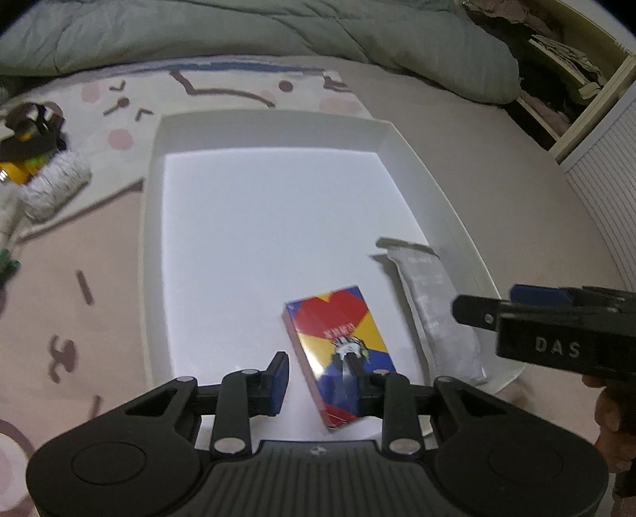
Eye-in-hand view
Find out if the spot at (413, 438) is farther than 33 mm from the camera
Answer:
Yes
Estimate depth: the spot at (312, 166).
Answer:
About 311 mm
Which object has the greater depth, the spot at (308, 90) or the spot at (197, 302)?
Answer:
The spot at (308, 90)
